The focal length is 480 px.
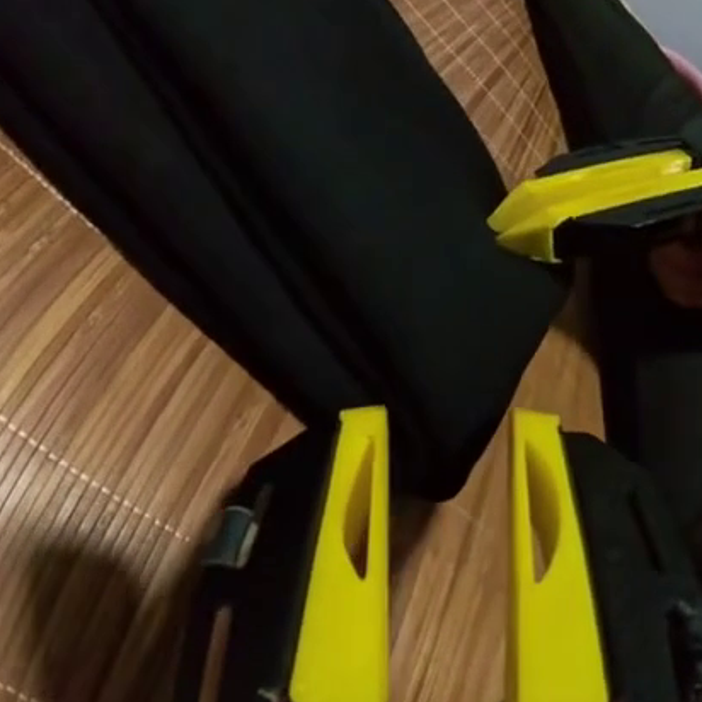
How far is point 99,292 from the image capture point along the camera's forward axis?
0.614 feet

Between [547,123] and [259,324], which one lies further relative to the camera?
[547,123]

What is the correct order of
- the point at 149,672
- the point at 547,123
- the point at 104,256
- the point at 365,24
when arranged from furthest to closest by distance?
the point at 547,123, the point at 365,24, the point at 104,256, the point at 149,672

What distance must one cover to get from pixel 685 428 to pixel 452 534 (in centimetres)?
26.1

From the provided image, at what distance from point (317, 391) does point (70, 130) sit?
15.3 centimetres

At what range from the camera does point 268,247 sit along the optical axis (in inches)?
8.13

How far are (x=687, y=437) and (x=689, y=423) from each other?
13mm

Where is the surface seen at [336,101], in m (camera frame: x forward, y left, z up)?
(0.226, 0.011, 0.124)

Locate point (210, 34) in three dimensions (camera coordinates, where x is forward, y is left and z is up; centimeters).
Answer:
(19.2, 6.8, 14.2)

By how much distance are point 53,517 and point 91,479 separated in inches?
0.78

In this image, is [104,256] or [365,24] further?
[365,24]

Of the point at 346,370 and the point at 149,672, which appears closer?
the point at 149,672

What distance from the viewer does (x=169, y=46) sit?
0.601 ft

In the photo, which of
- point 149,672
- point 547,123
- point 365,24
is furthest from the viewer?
point 547,123

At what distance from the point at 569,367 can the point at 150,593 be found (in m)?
0.363

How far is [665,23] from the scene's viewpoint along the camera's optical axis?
1640 mm

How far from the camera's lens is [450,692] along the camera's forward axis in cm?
21.3

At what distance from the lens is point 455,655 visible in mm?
224

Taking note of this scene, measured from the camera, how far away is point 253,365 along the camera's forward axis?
21.6 centimetres

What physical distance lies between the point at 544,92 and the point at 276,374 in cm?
51.0

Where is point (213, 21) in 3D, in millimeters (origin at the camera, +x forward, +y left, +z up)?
(193, 68, 150)

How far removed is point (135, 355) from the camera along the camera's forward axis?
0.189 metres

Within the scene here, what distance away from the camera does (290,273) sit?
0.208 m
